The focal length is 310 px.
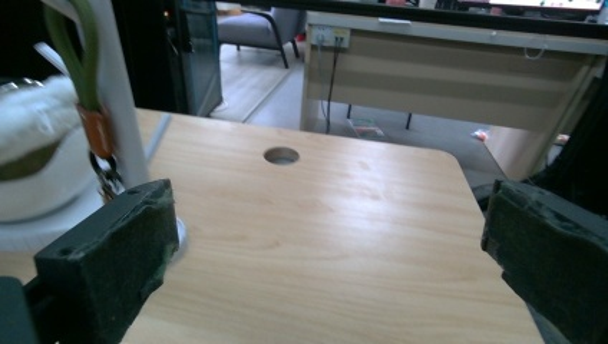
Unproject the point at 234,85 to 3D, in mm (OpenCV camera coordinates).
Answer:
(-610, -766, 2760)

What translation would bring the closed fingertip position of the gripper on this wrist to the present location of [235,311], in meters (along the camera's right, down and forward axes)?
(-0.060, 0.099, 0.122)

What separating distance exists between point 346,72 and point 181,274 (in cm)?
139.0

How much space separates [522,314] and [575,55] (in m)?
1.52

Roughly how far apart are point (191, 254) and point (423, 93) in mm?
1455

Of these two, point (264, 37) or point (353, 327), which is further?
point (264, 37)

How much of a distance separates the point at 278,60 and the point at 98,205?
11.617ft

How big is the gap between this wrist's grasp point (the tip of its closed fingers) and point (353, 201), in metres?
0.25

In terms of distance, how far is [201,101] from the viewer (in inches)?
73.60

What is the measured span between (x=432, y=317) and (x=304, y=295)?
0.10 m

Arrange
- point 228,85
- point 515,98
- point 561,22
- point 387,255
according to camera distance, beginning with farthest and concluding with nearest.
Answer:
point 228,85
point 515,98
point 561,22
point 387,255

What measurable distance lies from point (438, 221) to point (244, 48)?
13.480 ft

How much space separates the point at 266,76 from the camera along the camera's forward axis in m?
3.05

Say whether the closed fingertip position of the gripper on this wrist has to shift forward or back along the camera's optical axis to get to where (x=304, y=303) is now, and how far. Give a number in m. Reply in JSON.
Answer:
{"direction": "forward", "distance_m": 0.132}

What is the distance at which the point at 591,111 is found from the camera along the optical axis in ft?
3.49

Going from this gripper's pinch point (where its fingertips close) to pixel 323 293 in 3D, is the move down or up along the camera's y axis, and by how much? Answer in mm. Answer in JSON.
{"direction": "down", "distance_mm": 92}

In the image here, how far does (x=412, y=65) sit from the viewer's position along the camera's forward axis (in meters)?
1.42

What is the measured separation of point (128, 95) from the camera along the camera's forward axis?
0.20 meters

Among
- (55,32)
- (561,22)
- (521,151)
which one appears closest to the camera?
(55,32)

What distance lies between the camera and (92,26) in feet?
0.55

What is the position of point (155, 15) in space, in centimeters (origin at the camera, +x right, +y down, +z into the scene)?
(-63.0, -66.8, 131.9)

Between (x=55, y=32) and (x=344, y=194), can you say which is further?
(x=344, y=194)

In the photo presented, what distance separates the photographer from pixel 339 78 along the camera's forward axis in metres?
1.52

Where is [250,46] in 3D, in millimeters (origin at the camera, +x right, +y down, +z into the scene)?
(-570, -1344, 3340)

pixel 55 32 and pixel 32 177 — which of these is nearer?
pixel 55 32

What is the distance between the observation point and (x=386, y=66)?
144.6 cm

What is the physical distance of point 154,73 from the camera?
4.730ft
